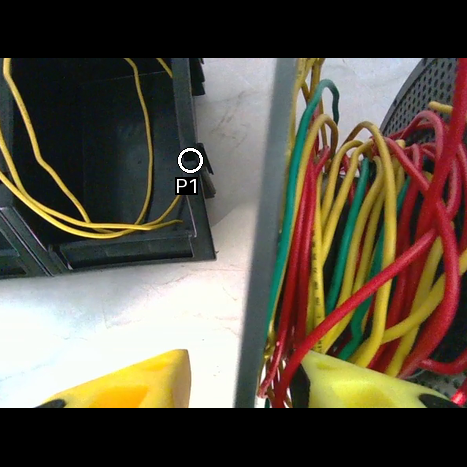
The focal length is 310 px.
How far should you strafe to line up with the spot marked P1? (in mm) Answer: 27 to the left
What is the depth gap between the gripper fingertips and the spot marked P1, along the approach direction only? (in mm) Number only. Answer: 111
